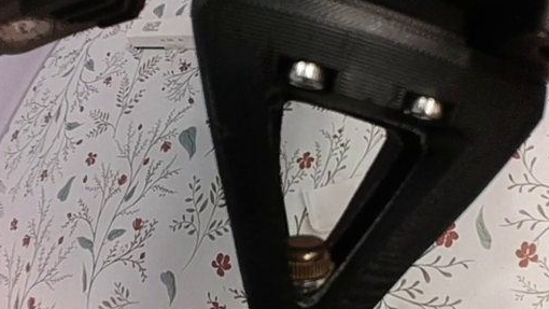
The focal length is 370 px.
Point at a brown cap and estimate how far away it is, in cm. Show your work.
Position in the image: (310, 263)
Edge pixels: (310, 236), (310, 279)
Size in pixels = 279 - 236 = 43 px
True size ≈ 1.0 cm
Depth = focal length · true size / size in pixels = 370 · 1.0 / 43 = 8.6 cm
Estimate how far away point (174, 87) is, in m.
0.362
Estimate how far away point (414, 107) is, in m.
0.060
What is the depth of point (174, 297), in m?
0.268
